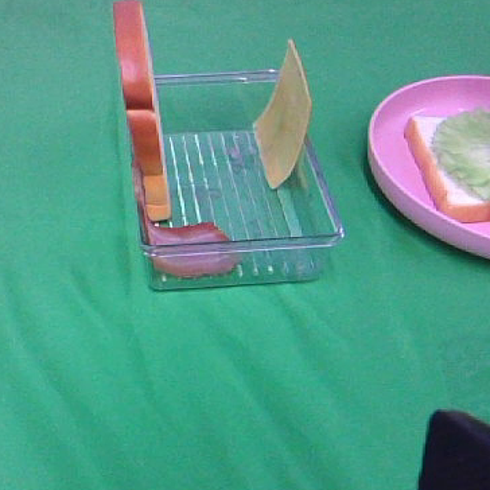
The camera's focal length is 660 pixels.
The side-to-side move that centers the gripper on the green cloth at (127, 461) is 12 mm left.
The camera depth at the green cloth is 380 mm.
